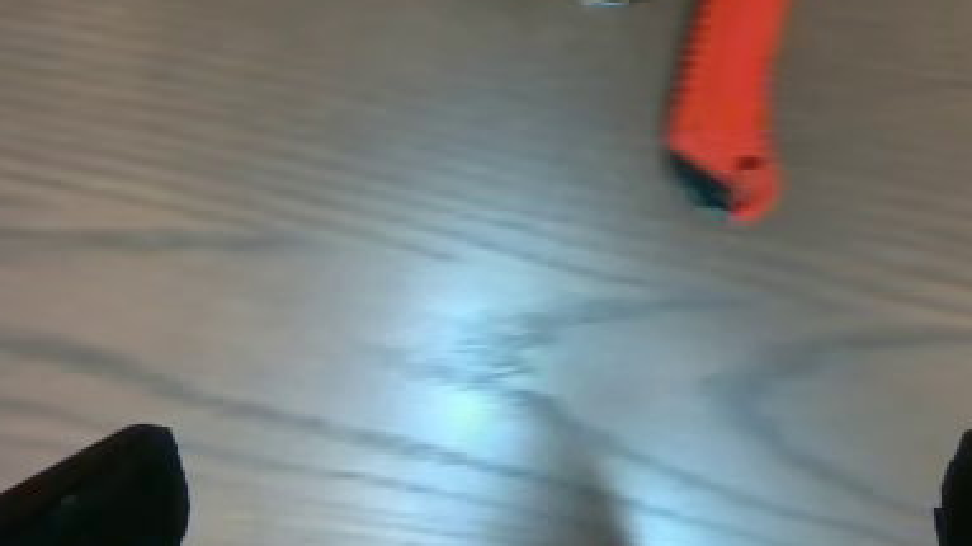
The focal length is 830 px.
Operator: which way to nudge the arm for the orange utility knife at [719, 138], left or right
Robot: right
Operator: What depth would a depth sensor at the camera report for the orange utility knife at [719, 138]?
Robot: ~26.4 centimeters
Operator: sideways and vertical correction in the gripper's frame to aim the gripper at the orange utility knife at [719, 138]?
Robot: 5.4 centimeters to the right and 3.1 centimeters down
